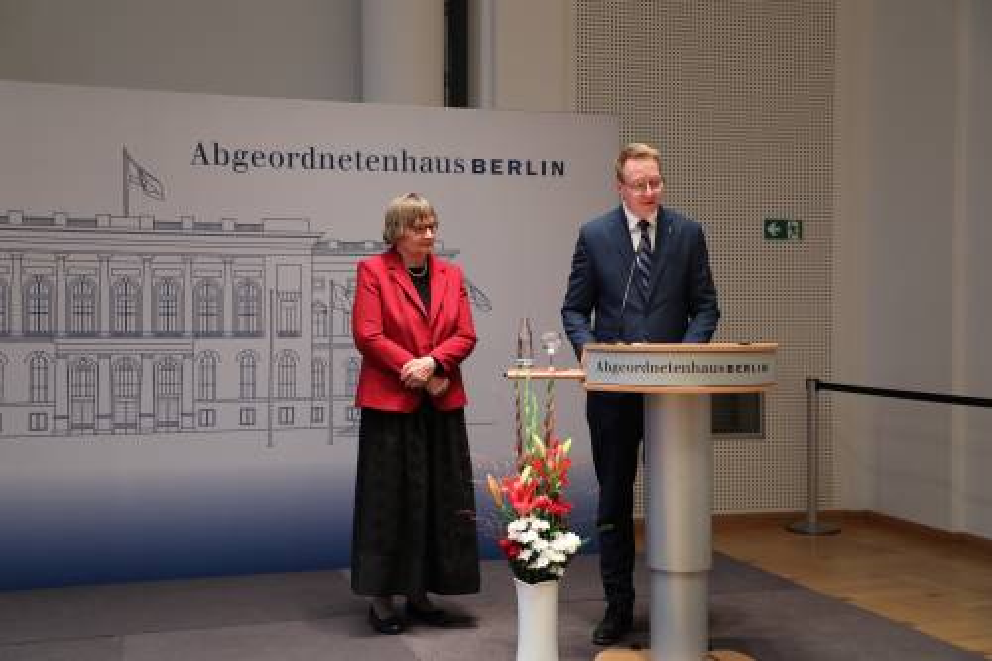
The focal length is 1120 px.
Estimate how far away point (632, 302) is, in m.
3.757
